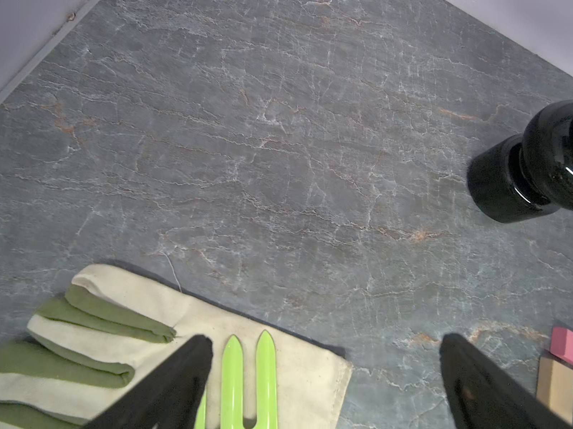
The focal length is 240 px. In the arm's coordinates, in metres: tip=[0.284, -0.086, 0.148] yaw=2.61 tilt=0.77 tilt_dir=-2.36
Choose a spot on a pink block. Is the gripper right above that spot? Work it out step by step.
Pink block: at (569, 346)
Spot straight below the gripper: (285, 310)
Gap right in the picture: about 0.303 m
Gap up in the picture: about -0.040 m
Picture right, in the arm's axes = (cos(yaw), sin(yaw)) = (cos(2.61), sin(2.61)) = (-0.862, 0.507)
Picture up, in the arm's axes = (-sin(yaw), cos(yaw)) = (-0.507, -0.862)
Move = gap right * picture right + gap up * picture up = 0.303 * (-0.862, 0.507) + (-0.040) * (-0.507, -0.862) = (-0.241, 0.188) m
New position = tip + move = (0.284, -0.086) + (-0.241, 0.188) = (0.043, 0.102) m
Distance to move = sqrt((-0.241)^2 + 0.188^2) = 0.306 m
Lined up (within 0.02 m)? 0.306 >= 0.02, so no
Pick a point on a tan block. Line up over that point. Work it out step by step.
Tan block: at (555, 376)
Spot straight below the gripper: (285, 310)
Gap right in the picture: about 0.275 m
Gap up in the picture: about -0.065 m
Picture right, in the arm's axes = (cos(yaw), sin(yaw)) = (cos(2.61), sin(2.61)) = (-0.862, 0.507)
Picture up, in the arm's axes = (-sin(yaw), cos(yaw)) = (-0.507, -0.862)
Move = gap right * picture right + gap up * picture up = 0.275 * (-0.862, 0.507) + (-0.065) * (-0.507, -0.862) = (-0.204, 0.195) m
New position = tip + move = (0.284, -0.086) + (-0.204, 0.195) = (0.080, 0.109) m
Distance to move = sqrt((-0.204)^2 + 0.195^2) = 0.282 m
Lined up before the move (within 0.02 m)? 0.282 >= 0.02, so no
